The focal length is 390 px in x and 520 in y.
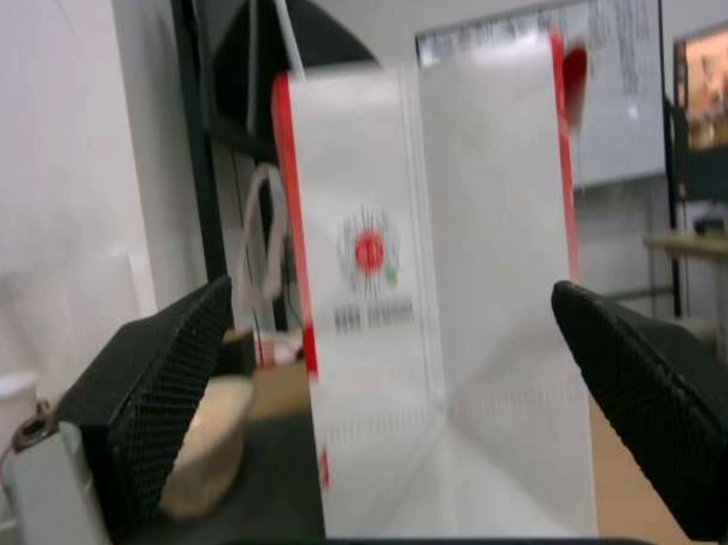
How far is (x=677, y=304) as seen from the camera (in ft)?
8.29

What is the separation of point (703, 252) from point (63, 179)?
1714 mm

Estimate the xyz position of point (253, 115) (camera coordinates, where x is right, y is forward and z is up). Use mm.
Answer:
(-296, 1040, 314)

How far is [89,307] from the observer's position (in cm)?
81.8

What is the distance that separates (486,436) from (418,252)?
0.364 ft

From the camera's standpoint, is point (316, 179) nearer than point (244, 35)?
Yes

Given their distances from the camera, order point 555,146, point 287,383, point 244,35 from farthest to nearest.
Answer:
point 244,35, point 287,383, point 555,146

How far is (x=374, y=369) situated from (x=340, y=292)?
4.8cm

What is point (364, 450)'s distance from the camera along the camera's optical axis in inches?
11.10

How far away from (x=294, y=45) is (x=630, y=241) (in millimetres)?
2660

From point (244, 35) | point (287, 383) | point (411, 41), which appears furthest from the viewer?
point (411, 41)

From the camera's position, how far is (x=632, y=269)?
2.84m

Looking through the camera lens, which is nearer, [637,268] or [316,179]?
[316,179]

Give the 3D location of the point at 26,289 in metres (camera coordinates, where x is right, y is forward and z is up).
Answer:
(-0.769, 0.872, -0.029)

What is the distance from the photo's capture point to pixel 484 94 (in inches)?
9.82

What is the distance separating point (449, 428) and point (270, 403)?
1.494ft

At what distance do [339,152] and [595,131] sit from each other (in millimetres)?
2682

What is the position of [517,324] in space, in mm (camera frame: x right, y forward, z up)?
(102, 261, -26)

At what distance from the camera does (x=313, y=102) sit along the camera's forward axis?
0.842 feet

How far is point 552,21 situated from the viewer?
2.40 metres

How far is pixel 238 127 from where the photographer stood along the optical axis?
94.5cm

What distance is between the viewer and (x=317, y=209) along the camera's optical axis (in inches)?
10.38

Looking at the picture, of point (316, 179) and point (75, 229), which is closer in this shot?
point (316, 179)
